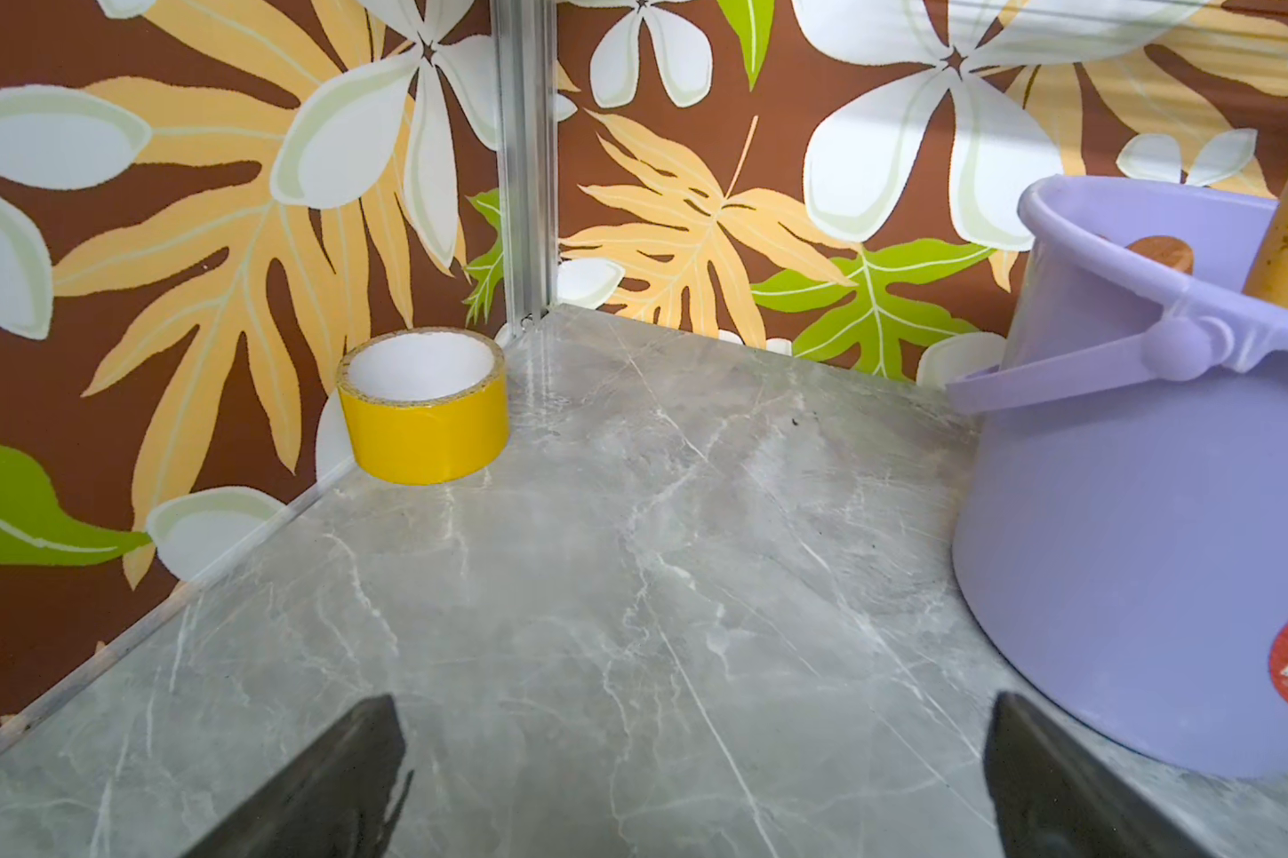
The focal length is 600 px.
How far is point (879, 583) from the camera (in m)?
0.31
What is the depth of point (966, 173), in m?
0.44
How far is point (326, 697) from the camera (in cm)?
23.1
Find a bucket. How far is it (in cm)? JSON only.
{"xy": [1252, 537], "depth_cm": 18.0}
